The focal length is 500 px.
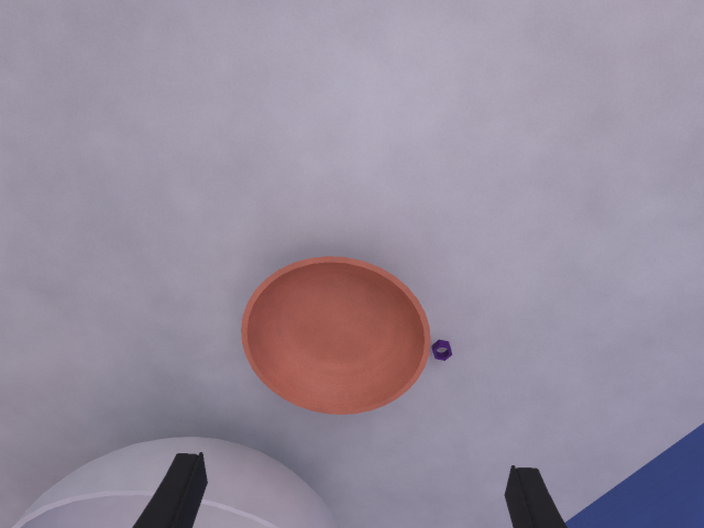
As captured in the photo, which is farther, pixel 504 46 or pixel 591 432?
pixel 591 432

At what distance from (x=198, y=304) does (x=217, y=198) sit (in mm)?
62

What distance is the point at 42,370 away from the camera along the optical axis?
297 mm

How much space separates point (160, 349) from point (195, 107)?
0.456 feet

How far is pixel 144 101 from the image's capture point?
22.4cm

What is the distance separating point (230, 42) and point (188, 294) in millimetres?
128

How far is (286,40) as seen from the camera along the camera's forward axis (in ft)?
0.687

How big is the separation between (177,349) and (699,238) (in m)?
0.274

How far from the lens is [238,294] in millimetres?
265

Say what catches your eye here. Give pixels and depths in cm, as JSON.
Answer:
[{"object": "nut", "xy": [441, 354], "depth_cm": 27.2}, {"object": "bowl", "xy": [336, 336], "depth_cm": 26.9}]

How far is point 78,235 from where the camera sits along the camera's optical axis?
0.839 ft

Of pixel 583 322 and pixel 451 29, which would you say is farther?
pixel 583 322

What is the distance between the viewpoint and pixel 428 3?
200mm

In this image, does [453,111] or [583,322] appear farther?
[583,322]

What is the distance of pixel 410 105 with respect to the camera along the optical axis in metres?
0.218

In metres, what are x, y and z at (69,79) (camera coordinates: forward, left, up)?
(0.222, 0.125, 0.082)

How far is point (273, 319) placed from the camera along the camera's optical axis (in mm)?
262

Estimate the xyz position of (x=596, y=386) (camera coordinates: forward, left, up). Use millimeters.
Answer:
(278, -136, -68)
